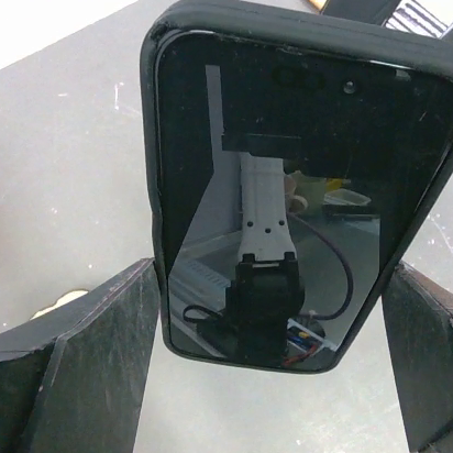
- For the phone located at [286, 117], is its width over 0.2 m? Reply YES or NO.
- NO
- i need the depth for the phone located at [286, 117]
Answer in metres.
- 0.096 m
